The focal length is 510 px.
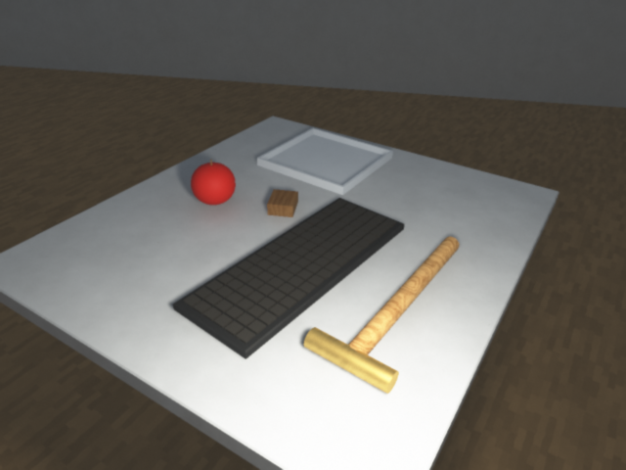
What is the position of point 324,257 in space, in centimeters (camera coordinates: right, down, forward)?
(1.6, 3.2, 72.5)

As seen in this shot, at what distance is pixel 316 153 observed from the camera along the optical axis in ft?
3.427

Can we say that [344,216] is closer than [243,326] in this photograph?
No

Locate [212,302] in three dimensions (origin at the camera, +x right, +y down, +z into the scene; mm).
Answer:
(-127, 85, 639)

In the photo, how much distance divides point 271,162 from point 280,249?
290mm

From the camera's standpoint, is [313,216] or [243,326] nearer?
[243,326]

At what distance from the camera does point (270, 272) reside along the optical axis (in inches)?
27.28

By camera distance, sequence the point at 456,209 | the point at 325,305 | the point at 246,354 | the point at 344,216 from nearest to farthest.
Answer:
the point at 246,354, the point at 325,305, the point at 344,216, the point at 456,209

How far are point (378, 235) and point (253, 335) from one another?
27.2 cm

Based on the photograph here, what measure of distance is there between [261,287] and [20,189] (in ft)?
7.711

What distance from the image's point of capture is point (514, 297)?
6.346ft

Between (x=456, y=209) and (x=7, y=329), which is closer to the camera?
(x=456, y=209)

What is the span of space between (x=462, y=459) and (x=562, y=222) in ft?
4.731

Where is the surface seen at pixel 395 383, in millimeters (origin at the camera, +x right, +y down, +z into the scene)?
(91, 163, 556)

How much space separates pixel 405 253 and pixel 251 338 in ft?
0.947

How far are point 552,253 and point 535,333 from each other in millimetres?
546

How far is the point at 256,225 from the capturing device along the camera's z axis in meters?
0.819

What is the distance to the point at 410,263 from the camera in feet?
2.439

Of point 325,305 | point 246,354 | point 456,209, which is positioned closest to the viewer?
point 246,354

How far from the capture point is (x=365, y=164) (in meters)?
1.004

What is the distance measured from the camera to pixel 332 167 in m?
0.990

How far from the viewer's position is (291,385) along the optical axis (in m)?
0.555

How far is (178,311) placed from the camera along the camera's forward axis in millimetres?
641
